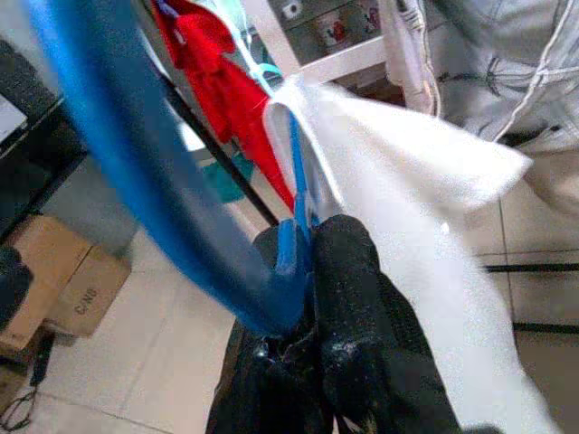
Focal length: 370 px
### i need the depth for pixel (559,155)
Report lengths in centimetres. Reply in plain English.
The range from the camera to pixel (559,155) is 32.6 cm.

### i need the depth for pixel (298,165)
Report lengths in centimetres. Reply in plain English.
The range from the camera to pixel (298,165) is 11.2 cm.

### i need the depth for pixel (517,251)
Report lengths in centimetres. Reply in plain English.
The range from the camera to pixel (517,251) is 83.6 cm.

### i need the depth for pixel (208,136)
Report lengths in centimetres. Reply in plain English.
The range from the camera to pixel (208,136) is 66.9 cm.

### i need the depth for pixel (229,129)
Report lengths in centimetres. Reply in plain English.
The range from the camera to pixel (229,129) is 54.8 cm.

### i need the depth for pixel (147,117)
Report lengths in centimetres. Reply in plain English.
The range from the camera to pixel (147,117) is 4.6 cm.

